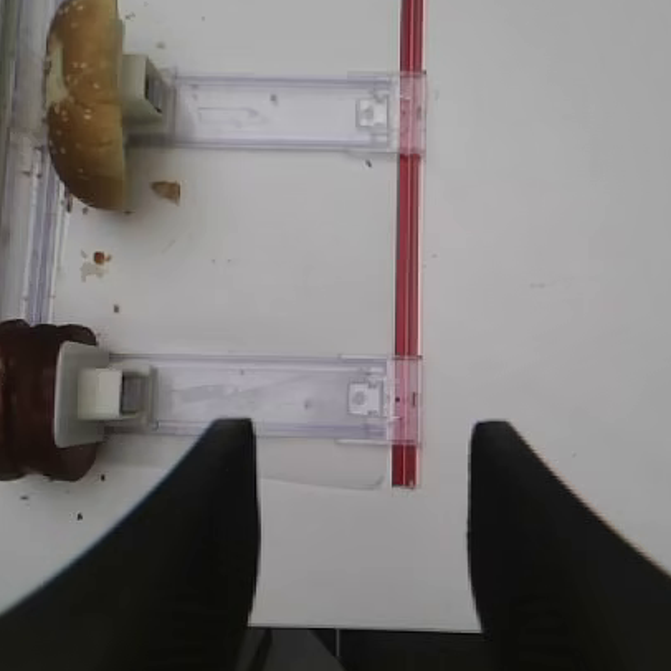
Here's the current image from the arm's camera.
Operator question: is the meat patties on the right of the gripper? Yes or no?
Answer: No.
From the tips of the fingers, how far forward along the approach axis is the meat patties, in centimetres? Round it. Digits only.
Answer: 16
